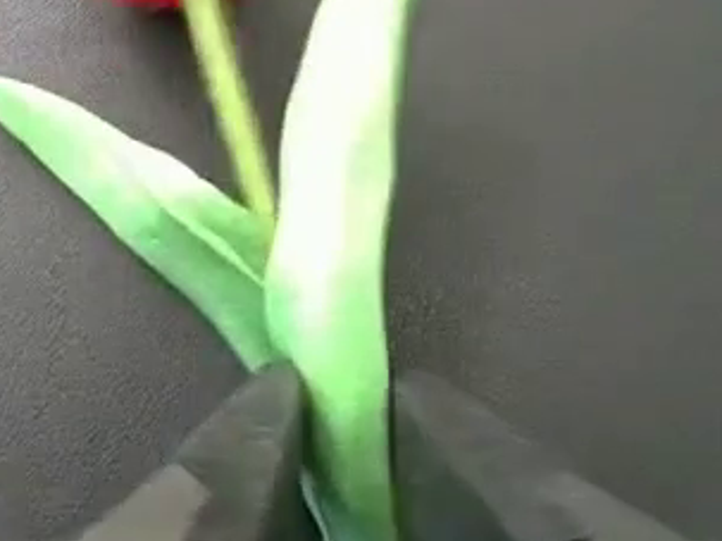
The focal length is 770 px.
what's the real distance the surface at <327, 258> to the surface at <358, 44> About 2.7 cm.
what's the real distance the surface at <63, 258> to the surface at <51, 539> About 3.9 cm.
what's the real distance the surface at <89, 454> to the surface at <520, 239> About 6.8 cm.
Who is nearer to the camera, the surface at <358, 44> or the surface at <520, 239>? That would be the surface at <358, 44>.
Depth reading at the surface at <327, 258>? The camera is 9.0 cm from the surface at <327, 258>.
